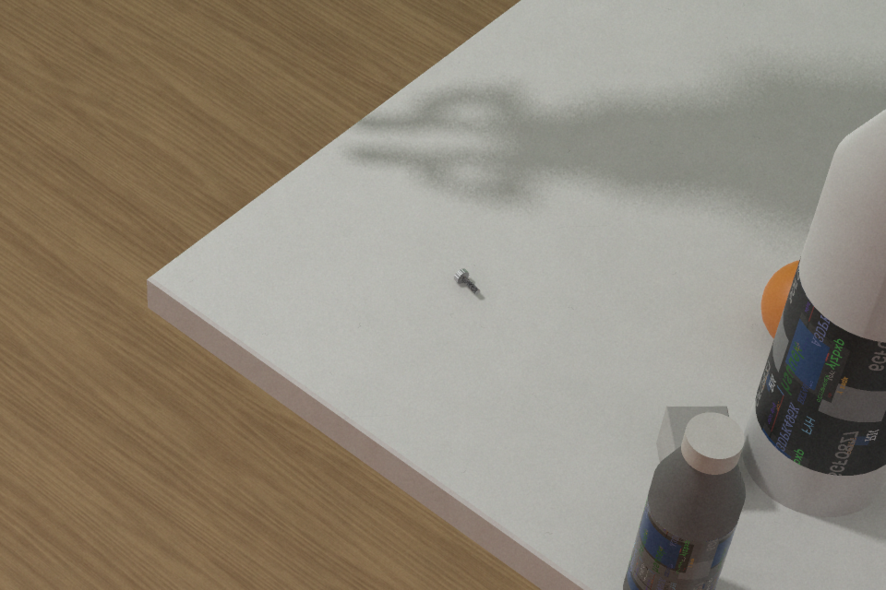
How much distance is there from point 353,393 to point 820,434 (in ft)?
0.905

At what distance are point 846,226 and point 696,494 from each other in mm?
156

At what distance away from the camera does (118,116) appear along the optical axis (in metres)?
2.387

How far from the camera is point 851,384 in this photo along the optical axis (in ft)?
3.514

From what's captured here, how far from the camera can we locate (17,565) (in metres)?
1.948

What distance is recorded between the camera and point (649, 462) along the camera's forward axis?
1.173m

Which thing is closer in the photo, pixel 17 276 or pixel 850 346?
pixel 850 346

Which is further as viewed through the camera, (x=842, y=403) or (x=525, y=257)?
(x=525, y=257)

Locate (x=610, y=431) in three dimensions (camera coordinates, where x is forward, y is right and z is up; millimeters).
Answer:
(1186, 100, -82)

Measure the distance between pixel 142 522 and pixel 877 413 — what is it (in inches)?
42.07

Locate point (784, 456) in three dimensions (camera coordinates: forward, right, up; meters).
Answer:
(1.135, 0.195, -0.092)

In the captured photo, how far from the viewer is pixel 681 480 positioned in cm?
101.7

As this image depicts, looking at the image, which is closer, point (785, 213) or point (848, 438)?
point (848, 438)

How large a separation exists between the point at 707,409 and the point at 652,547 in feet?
0.429

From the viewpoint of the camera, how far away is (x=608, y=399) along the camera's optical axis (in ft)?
3.946

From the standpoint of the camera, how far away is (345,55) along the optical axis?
249.8cm

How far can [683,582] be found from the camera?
105.9 centimetres
